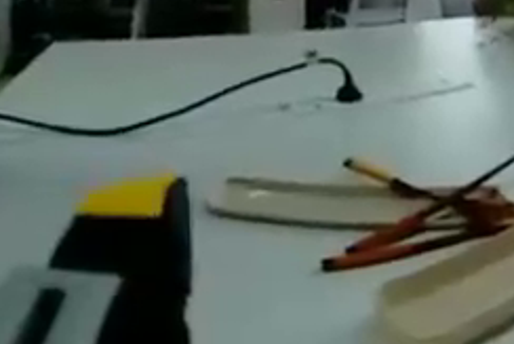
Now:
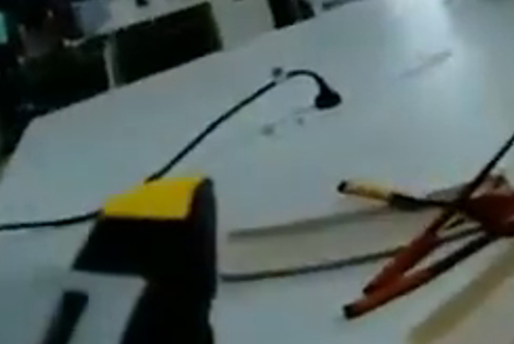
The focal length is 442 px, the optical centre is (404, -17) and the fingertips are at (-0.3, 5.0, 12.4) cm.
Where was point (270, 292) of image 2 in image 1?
[257, 234]
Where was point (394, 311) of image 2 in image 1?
[372, 273]
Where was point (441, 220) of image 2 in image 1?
[431, 210]
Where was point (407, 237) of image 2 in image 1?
[398, 216]
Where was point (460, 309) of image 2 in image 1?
[435, 282]
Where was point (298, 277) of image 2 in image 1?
[286, 227]
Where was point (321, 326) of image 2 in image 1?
[299, 274]
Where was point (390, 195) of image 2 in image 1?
[392, 179]
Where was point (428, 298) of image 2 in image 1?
[406, 268]
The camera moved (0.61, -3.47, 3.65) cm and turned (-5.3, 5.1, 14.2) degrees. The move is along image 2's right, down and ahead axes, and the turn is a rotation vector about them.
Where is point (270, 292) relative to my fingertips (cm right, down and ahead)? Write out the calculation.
In image 1: (257, 234)
Lens distortion: too large to triangulate
Depth by eye ≈ 24.0 cm
Right of the camera ≈ -9.3 cm
Down from the camera ≈ 21.4 cm
Offset = (right, down, depth) - fingertips = (-9.3, 21.4, 24.0) - (-0.3, 5.0, 12.4) = (-9.0, 16.4, 11.6) cm
Between the fingers? no
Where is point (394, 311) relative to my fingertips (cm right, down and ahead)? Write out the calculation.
In image 1: (372, 273)
Lens distortion: too large to triangulate
Depth by eye ≈ 21.3 cm
Right of the camera ≈ -0.6 cm
Down from the camera ≈ 19.8 cm
Offset = (right, down, depth) - fingertips = (-0.6, 19.8, 21.3) - (-0.3, 5.0, 12.4) = (-0.3, 14.8, 8.9) cm
Between the fingers? no
